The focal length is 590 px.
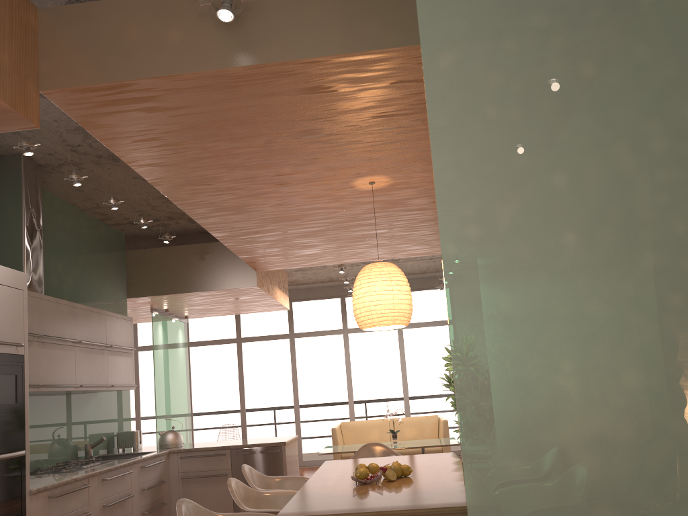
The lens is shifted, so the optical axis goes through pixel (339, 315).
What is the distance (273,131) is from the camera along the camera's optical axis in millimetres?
3236

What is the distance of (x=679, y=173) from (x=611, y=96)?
231 mm

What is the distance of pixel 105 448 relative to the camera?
242 inches

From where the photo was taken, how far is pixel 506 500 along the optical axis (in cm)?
127

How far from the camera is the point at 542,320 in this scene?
1308 mm

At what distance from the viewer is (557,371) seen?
4.24ft

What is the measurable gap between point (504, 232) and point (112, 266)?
6.09m

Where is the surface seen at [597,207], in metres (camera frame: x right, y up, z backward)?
(0.58, 0.24, -1.33)

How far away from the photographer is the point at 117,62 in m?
2.63

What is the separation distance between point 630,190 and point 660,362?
39cm

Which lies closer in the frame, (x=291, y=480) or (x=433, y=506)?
(x=433, y=506)

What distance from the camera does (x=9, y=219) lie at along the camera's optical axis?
460cm

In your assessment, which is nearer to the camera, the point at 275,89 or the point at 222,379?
the point at 275,89

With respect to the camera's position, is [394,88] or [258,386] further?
[258,386]

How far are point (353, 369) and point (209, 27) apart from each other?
8.77 metres

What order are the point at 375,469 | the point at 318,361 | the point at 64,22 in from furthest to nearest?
the point at 318,361, the point at 375,469, the point at 64,22

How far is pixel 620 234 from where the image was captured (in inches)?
51.7

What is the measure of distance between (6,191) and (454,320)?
14.7ft

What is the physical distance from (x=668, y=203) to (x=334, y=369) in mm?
9873

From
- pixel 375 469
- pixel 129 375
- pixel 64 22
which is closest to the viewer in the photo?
pixel 64 22

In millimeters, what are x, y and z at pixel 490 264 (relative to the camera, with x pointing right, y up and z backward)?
(339, 115, -1332)

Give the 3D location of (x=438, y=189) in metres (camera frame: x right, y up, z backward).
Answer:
(0.23, 0.29, -1.36)

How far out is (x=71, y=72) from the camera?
2649 mm
